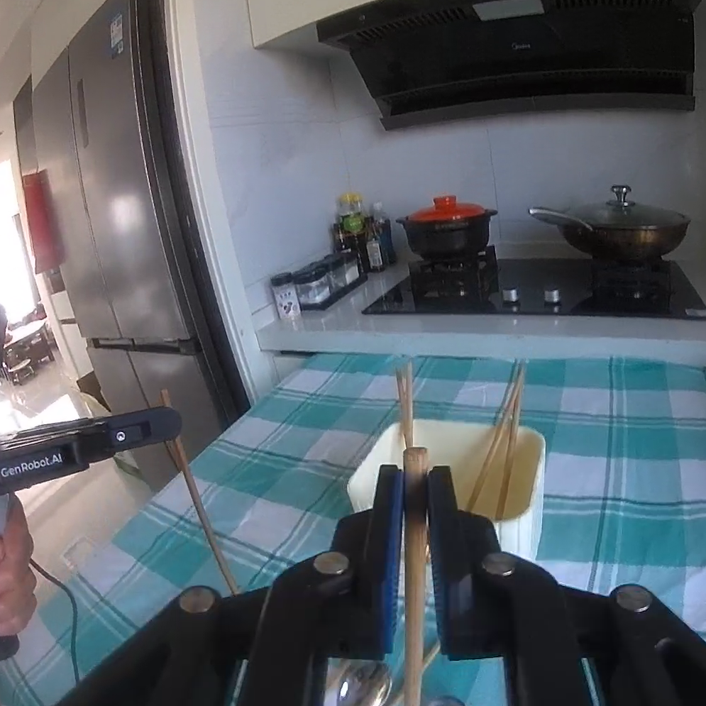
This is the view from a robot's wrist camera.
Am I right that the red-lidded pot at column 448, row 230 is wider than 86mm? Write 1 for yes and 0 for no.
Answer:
1
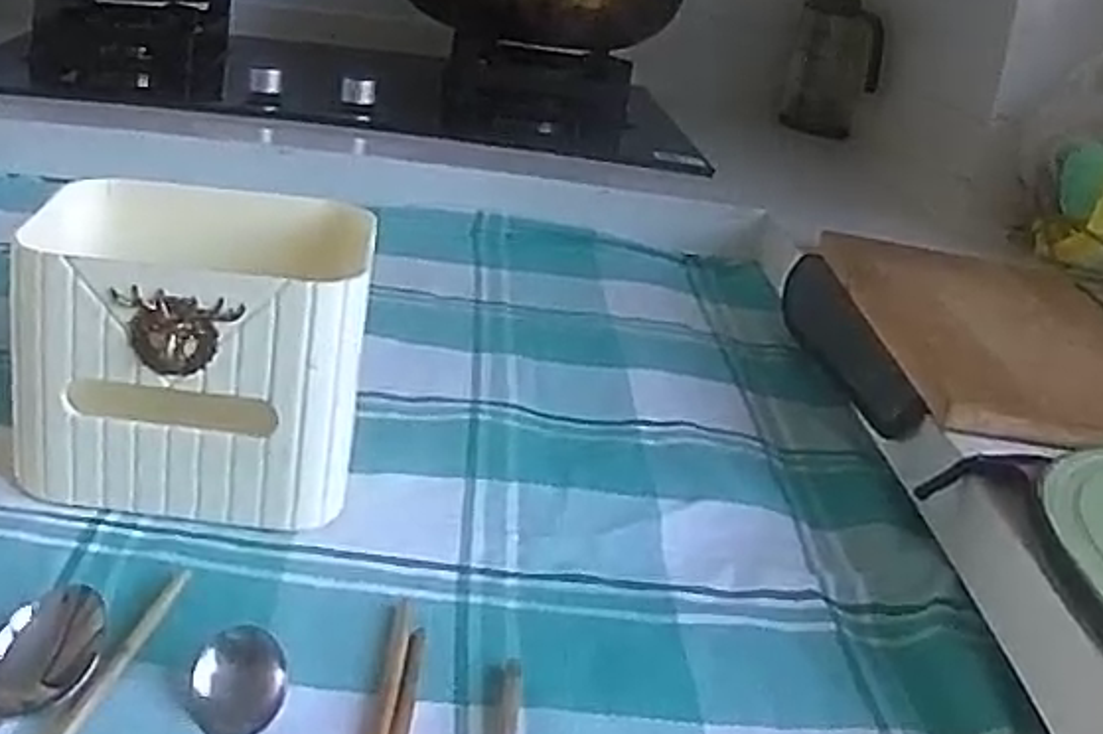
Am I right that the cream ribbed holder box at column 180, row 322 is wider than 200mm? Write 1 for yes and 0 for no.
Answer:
0
